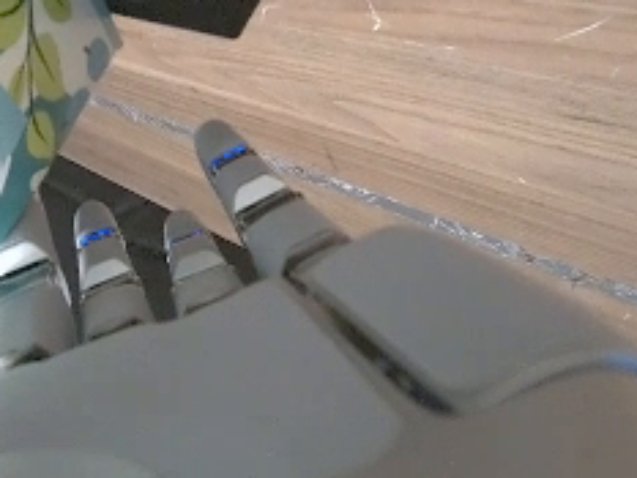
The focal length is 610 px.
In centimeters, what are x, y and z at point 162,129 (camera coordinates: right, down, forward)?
(-13.5, -8.8, 52.9)

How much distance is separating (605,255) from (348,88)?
0.459ft

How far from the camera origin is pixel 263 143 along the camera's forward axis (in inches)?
17.41

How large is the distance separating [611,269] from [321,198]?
0.574 feet

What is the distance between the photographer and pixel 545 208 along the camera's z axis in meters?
0.346

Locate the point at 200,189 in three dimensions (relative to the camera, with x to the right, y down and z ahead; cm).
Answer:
(-12.0, -4.6, 63.2)

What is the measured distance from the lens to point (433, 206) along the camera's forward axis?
40.0 cm

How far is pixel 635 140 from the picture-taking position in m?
0.274

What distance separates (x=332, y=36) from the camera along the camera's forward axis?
297 millimetres

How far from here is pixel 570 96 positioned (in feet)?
0.877

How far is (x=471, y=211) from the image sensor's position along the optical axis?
383 mm

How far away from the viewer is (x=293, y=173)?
1.527 ft

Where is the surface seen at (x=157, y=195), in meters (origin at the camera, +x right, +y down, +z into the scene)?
(-0.201, -0.049, 0.761)

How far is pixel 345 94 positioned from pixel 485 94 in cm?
7.3

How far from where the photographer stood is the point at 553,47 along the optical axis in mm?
247
